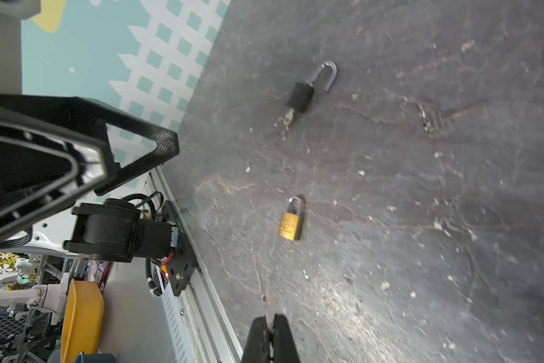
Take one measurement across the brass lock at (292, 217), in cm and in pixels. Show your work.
Actual size ~ 4.5 cm
Endpoints: (287, 238), (298, 196)
Size in the image = sqrt((298 - 287)**2 + (238 - 196)**2) = 43 px
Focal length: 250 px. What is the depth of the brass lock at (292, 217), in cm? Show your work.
Distance = focal length * actual size / size in the image = 250 * 4.5 / 43 = 26.2 cm
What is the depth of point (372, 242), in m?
0.20
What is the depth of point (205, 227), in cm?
40.2
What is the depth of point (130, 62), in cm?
57.5
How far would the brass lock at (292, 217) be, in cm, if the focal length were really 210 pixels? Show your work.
Distance = focal length * actual size / size in the image = 210 * 4.5 / 43 = 22.0 cm
